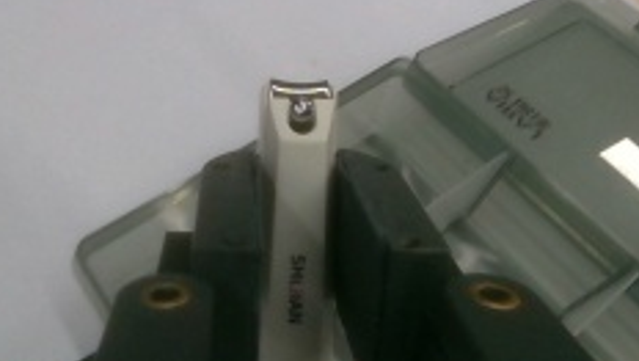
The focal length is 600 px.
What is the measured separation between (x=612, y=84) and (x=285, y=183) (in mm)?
233

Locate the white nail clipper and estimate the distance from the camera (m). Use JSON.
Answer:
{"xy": [296, 285], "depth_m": 0.091}

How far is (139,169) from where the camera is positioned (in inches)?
8.64

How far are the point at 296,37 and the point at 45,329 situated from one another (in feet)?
0.521

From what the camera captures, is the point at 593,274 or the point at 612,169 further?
the point at 612,169

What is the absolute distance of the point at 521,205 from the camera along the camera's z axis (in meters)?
0.215

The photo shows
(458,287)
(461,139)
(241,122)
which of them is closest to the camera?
(458,287)

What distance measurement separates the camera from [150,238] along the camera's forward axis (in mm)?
174

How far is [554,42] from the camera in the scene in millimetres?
275

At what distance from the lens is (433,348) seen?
0.242ft

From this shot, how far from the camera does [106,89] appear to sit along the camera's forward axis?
0.235 meters

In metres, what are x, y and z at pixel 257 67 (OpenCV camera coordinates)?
(-0.027, -0.048, 0.253)

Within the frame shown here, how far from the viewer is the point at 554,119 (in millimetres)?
257

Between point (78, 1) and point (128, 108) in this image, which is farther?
point (78, 1)

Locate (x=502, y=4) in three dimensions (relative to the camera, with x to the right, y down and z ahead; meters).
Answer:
(0.087, -0.085, 0.300)

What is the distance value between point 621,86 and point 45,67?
9.64 inches

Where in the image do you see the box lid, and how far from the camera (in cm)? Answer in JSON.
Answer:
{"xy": [618, 125], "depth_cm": 26.4}

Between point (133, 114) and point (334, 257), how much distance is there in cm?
16.3

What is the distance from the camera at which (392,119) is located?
0.716 feet
